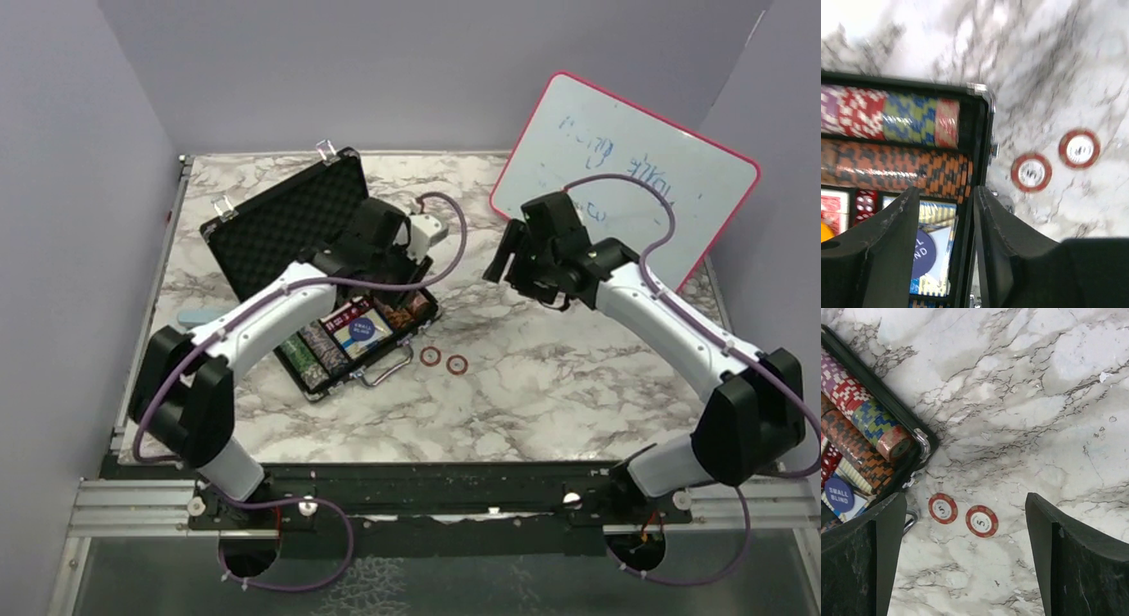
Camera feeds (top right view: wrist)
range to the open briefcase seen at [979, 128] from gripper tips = 94 mm.
